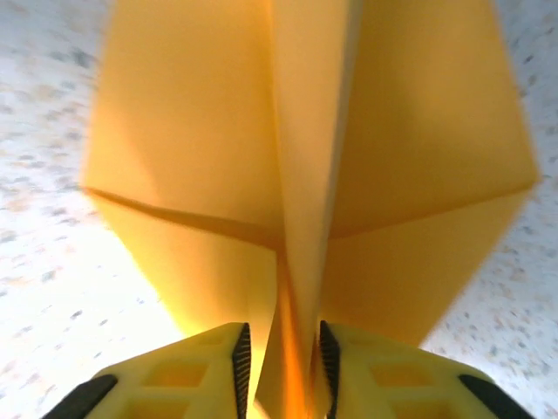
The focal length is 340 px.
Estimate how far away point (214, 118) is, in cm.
9.5
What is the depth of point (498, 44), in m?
0.089
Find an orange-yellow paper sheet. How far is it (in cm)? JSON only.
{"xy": [302, 161], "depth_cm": 9.5}
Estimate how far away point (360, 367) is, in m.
0.066
